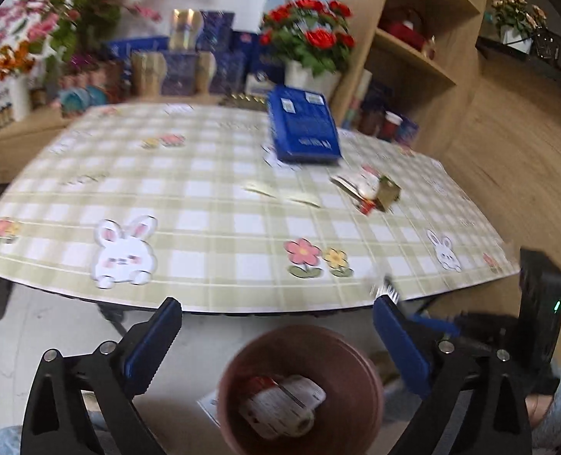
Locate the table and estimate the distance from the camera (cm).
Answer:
(199, 189), 30.3 cm

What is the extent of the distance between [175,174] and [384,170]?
451 mm

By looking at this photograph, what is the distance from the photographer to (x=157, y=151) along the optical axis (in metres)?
0.35

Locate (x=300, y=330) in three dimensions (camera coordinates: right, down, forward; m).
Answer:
(0.034, 0.167, 0.358)

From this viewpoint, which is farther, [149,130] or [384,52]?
[384,52]

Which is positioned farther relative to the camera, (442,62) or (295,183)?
(442,62)

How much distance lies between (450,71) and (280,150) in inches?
33.06

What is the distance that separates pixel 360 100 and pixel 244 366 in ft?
2.65

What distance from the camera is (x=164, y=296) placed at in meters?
0.19

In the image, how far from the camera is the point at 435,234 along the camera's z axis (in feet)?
1.24

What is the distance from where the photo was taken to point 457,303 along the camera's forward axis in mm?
711

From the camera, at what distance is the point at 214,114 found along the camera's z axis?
51.2cm

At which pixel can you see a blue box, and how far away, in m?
(302, 124), 0.397 m

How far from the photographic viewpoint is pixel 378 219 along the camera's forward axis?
0.36m

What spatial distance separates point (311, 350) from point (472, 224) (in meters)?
0.52

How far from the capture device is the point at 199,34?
55.9 cm

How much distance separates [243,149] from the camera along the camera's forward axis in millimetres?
411

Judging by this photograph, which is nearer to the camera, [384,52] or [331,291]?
[331,291]

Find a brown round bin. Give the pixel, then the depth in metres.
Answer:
(344,352), 0.359 metres

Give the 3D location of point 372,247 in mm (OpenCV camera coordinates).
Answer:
(124, 27, 304)
